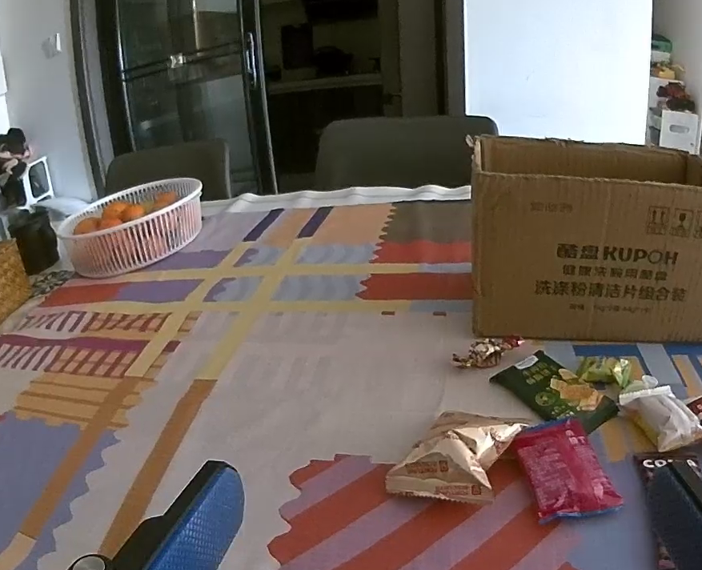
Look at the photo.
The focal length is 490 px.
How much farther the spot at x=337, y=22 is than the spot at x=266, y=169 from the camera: 5.1 ft.
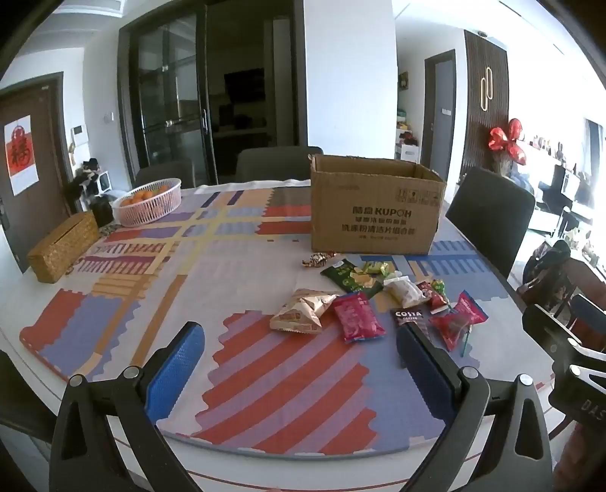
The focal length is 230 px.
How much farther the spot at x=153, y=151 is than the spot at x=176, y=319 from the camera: 4.2 ft.
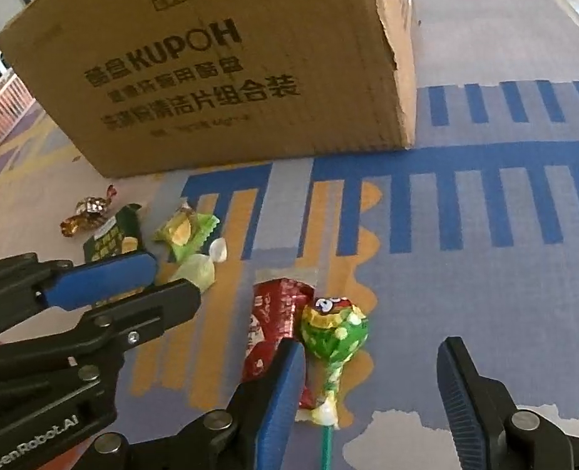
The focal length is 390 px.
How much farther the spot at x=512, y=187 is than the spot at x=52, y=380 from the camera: 0.2 ft.
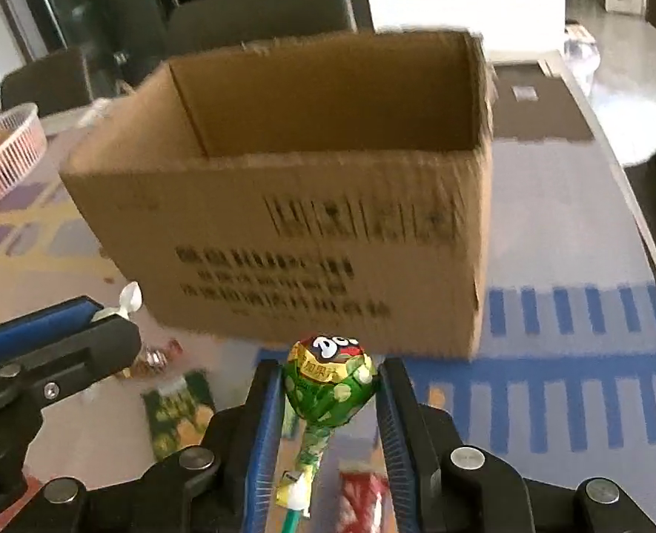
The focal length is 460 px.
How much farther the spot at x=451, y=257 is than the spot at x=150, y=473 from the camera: 0.4 ft.
